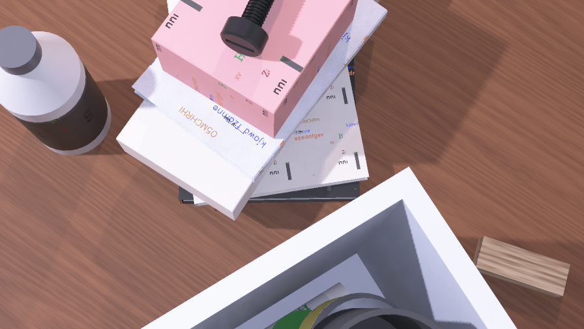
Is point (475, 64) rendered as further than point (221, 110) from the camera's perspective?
Yes

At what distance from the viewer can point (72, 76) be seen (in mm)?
524

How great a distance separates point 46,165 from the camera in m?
0.622

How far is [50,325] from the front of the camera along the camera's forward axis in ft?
1.934

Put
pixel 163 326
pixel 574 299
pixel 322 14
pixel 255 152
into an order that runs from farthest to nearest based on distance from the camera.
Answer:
1. pixel 574 299
2. pixel 255 152
3. pixel 322 14
4. pixel 163 326

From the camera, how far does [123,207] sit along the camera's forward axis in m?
0.615

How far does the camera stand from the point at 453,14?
0.668m

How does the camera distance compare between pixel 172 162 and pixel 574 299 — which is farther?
pixel 574 299

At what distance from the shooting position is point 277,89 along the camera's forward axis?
500 millimetres

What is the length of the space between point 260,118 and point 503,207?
0.235m

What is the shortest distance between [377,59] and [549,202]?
0.192m

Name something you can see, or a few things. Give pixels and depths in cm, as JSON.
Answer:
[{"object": "block", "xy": [521, 267], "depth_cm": 59.6}, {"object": "bottle", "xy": [51, 91], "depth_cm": 51.5}]

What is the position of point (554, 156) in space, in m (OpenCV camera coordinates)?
(0.226, -0.006, 0.637)

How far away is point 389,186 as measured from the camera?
0.400 m

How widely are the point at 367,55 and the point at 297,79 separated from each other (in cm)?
16.8

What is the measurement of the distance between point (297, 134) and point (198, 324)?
253mm

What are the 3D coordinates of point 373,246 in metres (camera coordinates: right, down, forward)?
(0.059, 0.059, 0.534)

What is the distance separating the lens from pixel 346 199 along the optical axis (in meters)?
0.621
